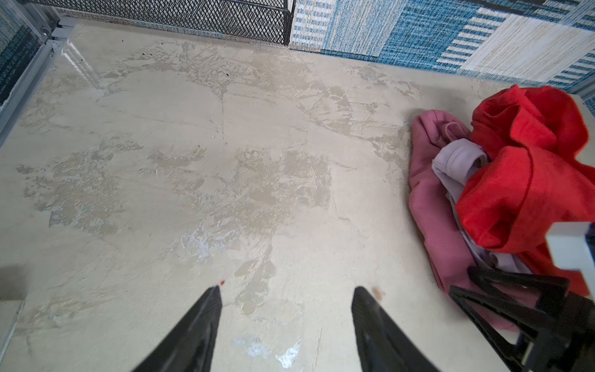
Is the point at x=275, y=145 nearer to the camera than the point at x=271, y=256, or the other way round?

The point at x=271, y=256 sits closer.

How far away does the pink cloth at x=428, y=206 sit from the point where this was shot?

Close to 0.297m.

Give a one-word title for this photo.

Laundry

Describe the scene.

A pale, worn surface with patchy stains fills most of the view, with a pile of bright red, dusky pink and pale lilac fabric on the right. Blue and white patterned fabric or rug lies beyond the far edge, next to a dark mesh-like strip. Dark gripper fingers show at the bottom, and another black gripper with a white part reaches in at the lower right.

Between the point at x=275, y=145 and the pink cloth at x=428, y=206, how far is it?

My estimate is 0.236m.

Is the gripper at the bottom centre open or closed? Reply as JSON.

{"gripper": "open"}

